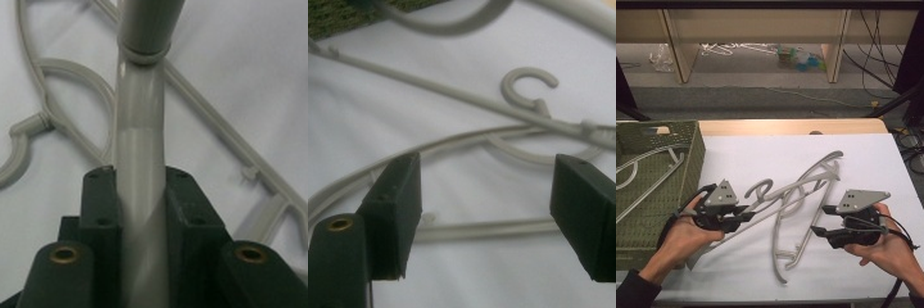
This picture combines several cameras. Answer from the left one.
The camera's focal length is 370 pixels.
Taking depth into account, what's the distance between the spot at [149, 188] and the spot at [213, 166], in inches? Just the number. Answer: 6.6
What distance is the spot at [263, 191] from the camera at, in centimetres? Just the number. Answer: 25.0
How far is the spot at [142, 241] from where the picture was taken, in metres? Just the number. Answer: 0.088
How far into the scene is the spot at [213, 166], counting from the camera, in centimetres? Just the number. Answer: 25.9
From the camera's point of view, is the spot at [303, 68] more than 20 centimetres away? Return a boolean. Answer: true
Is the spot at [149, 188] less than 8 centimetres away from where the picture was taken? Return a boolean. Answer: false
